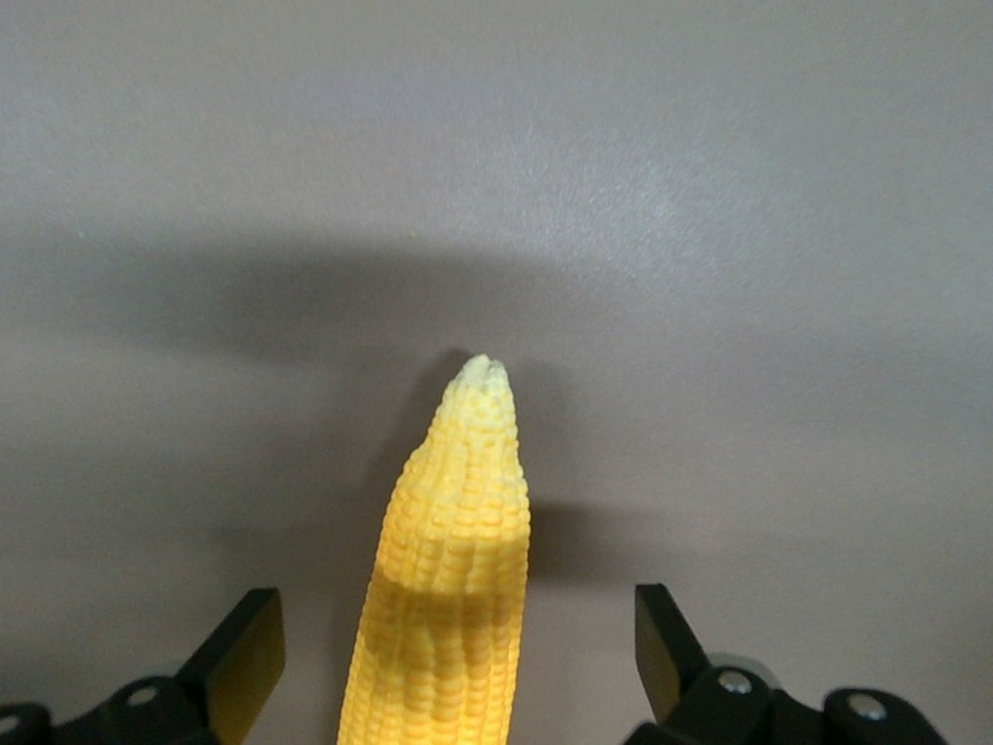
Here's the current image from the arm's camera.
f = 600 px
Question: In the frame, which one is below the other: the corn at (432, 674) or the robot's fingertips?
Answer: The corn at (432, 674) appears below the robot's fingertips in the frame.

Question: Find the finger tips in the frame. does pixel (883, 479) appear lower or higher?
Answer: In the frame, pixel (883, 479) appears higher than the finger tips.

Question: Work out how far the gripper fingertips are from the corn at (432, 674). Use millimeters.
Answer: Estimated at 22 mm.

